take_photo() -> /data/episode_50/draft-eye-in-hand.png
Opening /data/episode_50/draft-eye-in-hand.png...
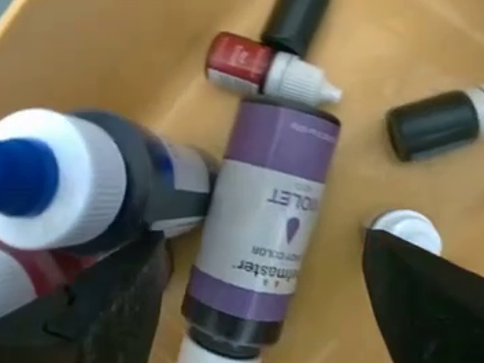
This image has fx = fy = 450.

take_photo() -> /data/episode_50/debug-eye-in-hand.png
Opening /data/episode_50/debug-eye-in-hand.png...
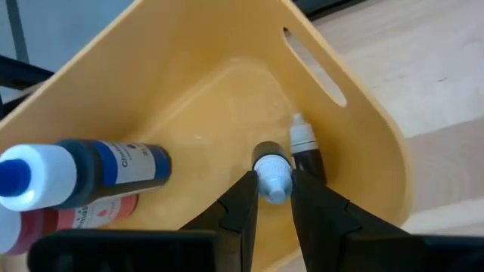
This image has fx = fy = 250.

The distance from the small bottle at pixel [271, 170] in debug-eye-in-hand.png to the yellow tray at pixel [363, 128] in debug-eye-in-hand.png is 2.1 inches.
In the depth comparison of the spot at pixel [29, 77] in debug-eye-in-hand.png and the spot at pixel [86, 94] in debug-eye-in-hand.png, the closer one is the spot at pixel [86, 94] in debug-eye-in-hand.png.
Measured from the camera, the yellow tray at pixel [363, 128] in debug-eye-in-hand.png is 4.7 inches away.
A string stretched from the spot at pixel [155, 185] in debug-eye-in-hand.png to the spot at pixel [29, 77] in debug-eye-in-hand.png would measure 7.3 inches.
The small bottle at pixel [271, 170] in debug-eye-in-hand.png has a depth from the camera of 4.0 inches.
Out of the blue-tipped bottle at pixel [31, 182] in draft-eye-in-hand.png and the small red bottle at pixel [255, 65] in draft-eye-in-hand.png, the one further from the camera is the small red bottle.
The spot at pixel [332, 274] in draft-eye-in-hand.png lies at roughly 6.5 inches from the camera.
